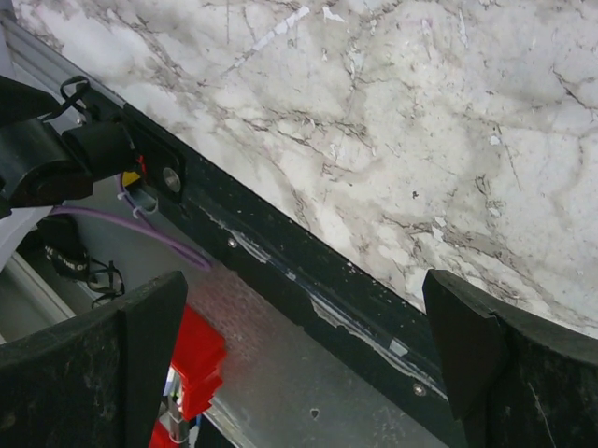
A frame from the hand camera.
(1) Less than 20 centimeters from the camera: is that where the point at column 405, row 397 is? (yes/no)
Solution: no
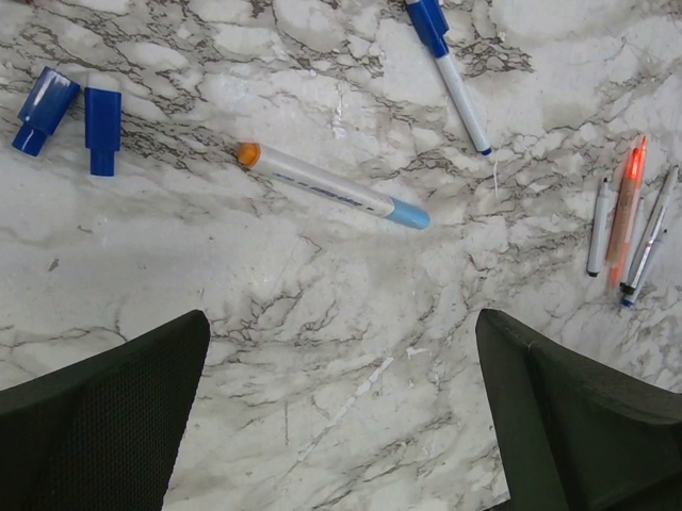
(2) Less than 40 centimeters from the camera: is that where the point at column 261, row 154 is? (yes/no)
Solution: yes
